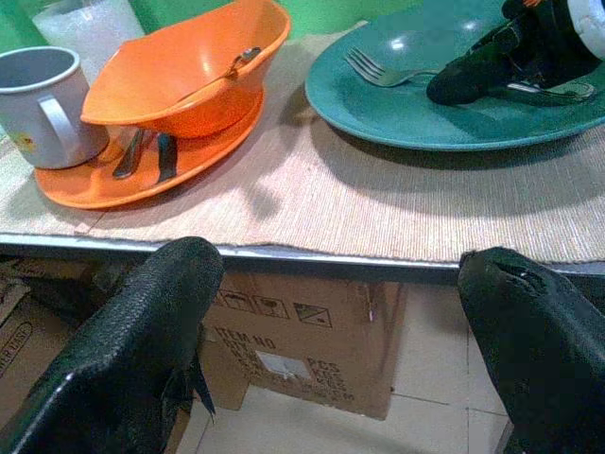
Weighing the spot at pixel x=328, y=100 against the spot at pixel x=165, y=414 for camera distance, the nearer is the spot at pixel x=165, y=414.
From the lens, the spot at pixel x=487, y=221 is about 7.9 in away.
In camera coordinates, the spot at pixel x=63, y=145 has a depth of 11.8 in.
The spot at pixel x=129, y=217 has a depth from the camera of 10.8 in.
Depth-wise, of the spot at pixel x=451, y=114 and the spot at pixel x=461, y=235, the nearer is the spot at pixel x=461, y=235.
